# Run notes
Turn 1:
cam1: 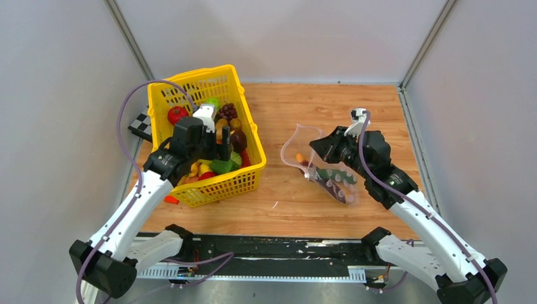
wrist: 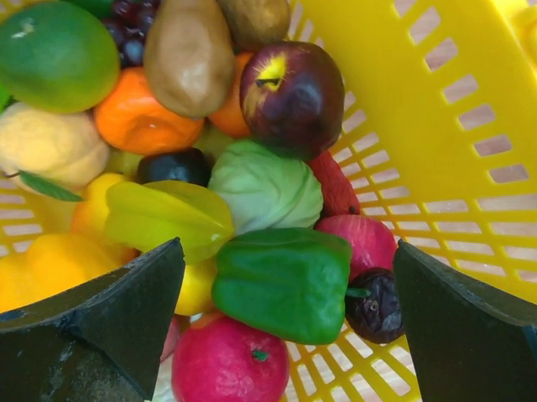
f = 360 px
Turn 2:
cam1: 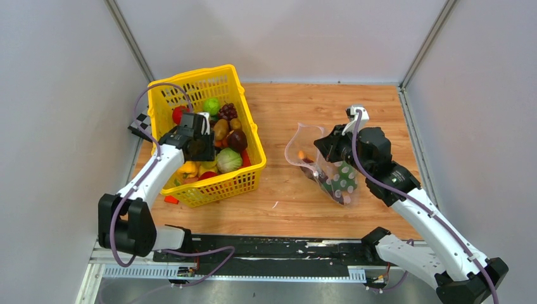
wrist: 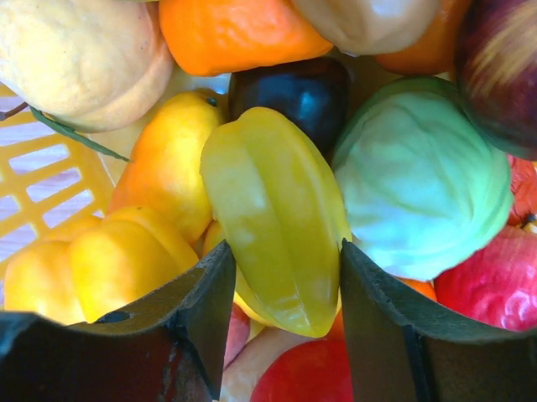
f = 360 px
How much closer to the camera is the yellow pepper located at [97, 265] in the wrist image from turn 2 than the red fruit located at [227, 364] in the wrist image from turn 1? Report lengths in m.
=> 0.089
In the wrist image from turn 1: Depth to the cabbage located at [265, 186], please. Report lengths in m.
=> 0.257
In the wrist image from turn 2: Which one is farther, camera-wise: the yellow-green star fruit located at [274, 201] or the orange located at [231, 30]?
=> orange
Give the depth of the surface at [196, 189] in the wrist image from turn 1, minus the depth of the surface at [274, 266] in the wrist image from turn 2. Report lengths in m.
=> 0.122
